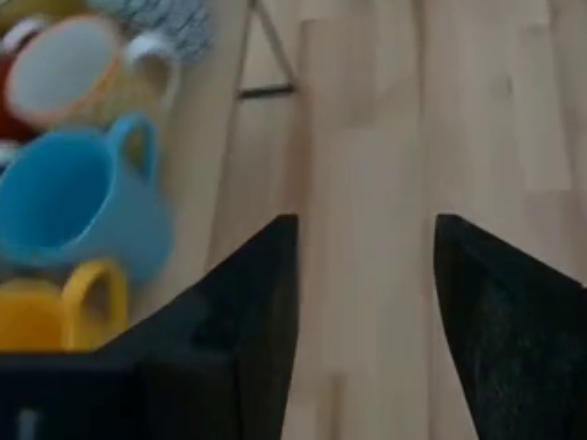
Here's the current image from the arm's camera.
how far do I still have to push forward to be even with the mug at (34, 317)
In mm, please. Just the number.
170
Lining up with the mug at (34, 317) — what's the left/right and up/down move for the gripper, in mm? Just the number. Positive means left and down.
+170, +143
